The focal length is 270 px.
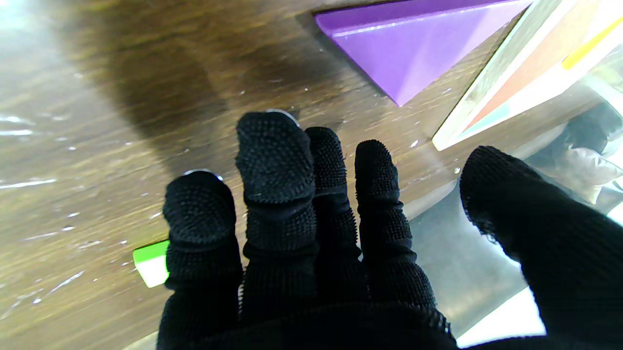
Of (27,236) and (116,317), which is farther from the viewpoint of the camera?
(116,317)

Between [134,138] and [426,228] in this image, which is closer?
[134,138]

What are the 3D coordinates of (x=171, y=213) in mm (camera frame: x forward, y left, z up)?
(67, 37, -10)

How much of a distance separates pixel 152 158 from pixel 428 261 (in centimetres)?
47.5

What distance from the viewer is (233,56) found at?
0.07m

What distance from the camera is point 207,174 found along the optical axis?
71 millimetres

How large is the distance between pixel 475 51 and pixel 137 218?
0.18 m

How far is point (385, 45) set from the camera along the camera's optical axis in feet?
0.28

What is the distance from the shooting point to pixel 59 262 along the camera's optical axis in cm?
11.8

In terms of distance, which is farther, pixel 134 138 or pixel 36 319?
pixel 36 319

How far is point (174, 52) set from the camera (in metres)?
0.07

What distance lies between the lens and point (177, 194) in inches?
2.60

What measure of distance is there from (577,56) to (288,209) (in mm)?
247

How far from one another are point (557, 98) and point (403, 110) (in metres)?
0.31

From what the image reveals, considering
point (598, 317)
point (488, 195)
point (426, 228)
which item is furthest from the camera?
point (426, 228)

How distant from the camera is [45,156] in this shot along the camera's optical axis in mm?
72

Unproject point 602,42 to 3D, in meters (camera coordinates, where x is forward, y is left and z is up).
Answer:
(0.185, -0.204, 0.094)

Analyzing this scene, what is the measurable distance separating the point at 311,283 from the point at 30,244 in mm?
111

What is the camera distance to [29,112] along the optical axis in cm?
6.0

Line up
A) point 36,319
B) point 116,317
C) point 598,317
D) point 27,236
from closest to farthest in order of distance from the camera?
point 598,317 < point 27,236 < point 36,319 < point 116,317

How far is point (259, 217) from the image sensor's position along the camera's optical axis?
2.60 inches

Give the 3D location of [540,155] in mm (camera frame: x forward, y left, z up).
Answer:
(612, -515, 39)

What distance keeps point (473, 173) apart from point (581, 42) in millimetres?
169
